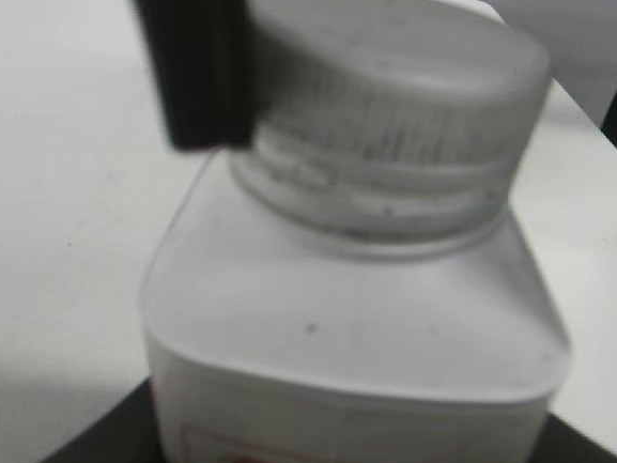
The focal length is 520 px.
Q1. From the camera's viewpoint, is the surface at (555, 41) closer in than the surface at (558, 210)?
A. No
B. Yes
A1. A. No

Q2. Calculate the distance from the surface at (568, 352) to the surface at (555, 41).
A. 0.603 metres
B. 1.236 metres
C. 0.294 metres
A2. A. 0.603 metres

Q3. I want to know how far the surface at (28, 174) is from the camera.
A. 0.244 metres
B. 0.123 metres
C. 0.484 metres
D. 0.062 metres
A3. A. 0.244 metres

